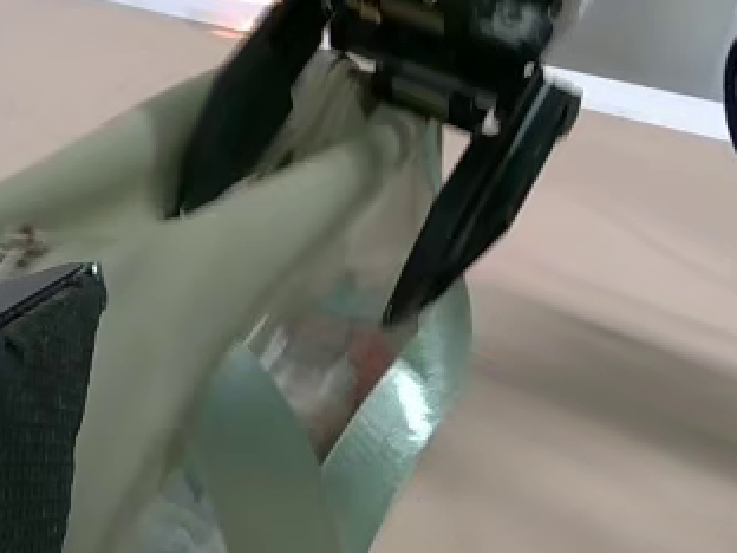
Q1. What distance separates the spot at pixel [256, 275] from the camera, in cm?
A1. 18.5 cm

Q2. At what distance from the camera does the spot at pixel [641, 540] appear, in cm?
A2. 34.0 cm

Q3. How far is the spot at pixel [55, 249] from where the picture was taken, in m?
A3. 0.188 m

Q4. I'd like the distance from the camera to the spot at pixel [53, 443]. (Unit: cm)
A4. 8.6 cm

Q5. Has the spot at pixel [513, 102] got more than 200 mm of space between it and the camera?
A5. Yes

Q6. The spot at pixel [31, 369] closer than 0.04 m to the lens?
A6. No

